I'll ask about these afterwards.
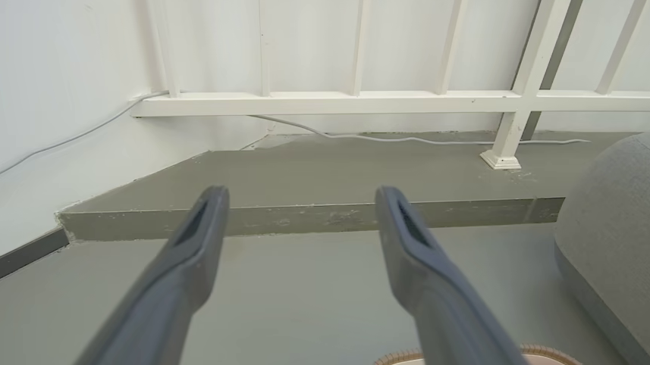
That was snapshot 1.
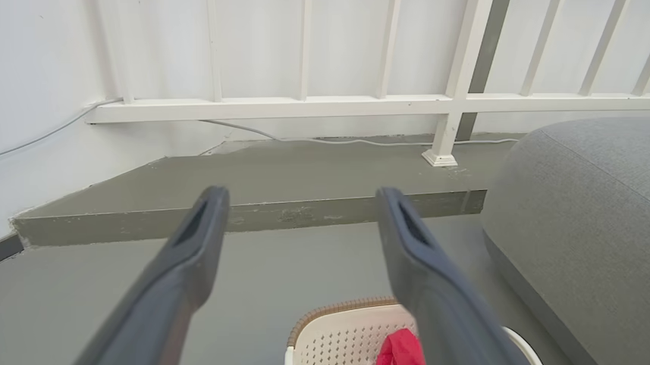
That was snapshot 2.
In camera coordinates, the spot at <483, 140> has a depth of 119.7 cm.
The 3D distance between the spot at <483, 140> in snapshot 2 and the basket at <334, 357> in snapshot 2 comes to 90.6 cm.
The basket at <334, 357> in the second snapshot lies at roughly 53.0 cm from the camera.
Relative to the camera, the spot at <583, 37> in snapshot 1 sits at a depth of 100.8 cm.
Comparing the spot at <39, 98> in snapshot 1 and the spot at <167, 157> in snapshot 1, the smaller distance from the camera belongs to the spot at <39, 98> in snapshot 1.
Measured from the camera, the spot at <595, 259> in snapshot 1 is 59.6 cm away.
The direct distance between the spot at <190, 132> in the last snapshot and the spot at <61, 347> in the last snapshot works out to 61.1 cm.
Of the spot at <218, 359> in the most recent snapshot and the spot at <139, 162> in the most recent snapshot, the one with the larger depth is the spot at <139, 162> in the most recent snapshot.
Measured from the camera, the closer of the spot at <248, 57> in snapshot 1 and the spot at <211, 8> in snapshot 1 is the spot at <211, 8> in snapshot 1.
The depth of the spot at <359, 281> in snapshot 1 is 71.0 cm.
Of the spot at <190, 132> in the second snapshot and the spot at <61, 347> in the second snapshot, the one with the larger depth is the spot at <190, 132> in the second snapshot.
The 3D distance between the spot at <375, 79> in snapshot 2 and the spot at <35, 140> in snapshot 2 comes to 88.8 cm.
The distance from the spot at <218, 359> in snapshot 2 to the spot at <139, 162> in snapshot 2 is 55.5 cm.
